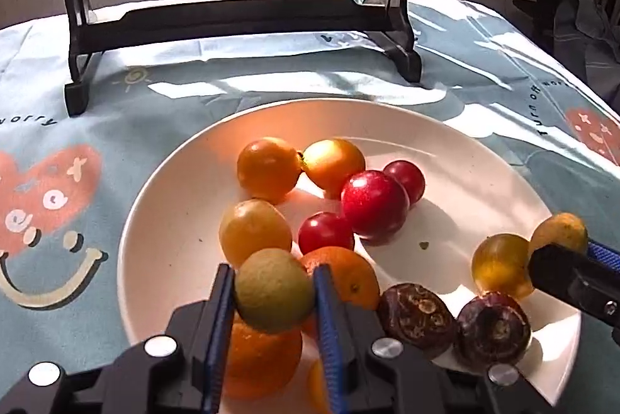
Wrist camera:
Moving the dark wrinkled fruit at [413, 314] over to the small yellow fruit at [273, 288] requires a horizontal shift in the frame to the left.
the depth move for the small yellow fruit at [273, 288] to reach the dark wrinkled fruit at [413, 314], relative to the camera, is farther
